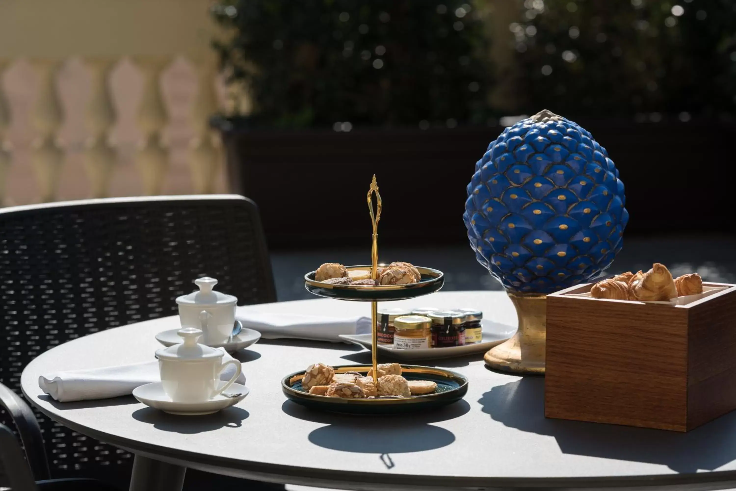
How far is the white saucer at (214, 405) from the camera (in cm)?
186.7
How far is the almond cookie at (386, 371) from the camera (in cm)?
193.4
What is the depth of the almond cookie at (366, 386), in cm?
187.3
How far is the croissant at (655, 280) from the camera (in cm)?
183.1
